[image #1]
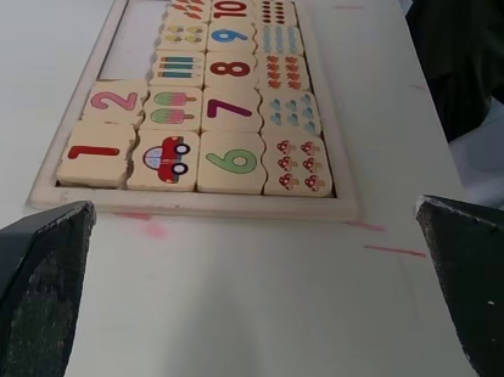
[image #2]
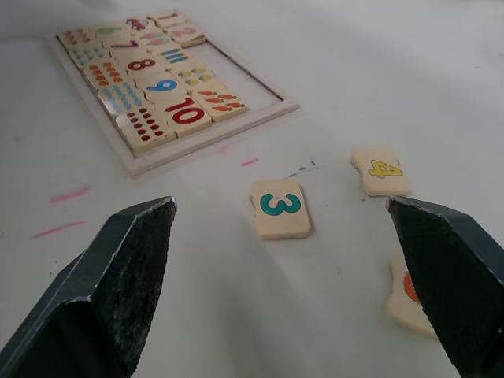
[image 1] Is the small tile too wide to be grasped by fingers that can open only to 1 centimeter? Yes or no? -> Yes.
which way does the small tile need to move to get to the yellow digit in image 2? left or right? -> Right.
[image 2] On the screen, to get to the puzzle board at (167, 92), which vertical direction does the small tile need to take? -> Up.
